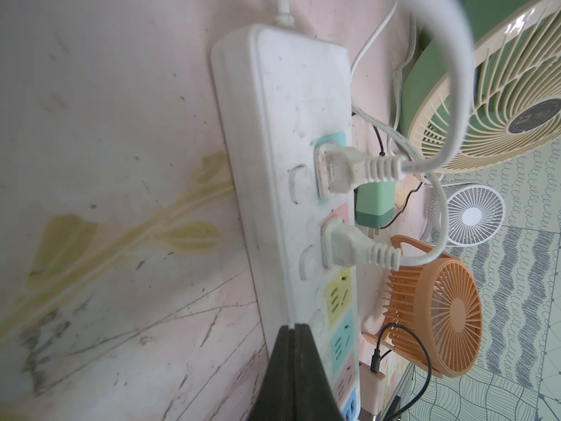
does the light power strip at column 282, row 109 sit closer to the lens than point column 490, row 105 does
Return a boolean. true
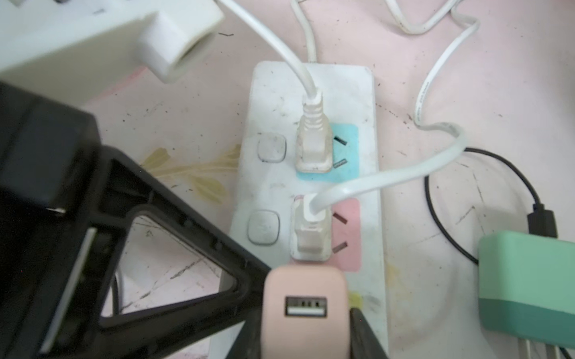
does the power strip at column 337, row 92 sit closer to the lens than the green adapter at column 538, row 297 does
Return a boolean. false
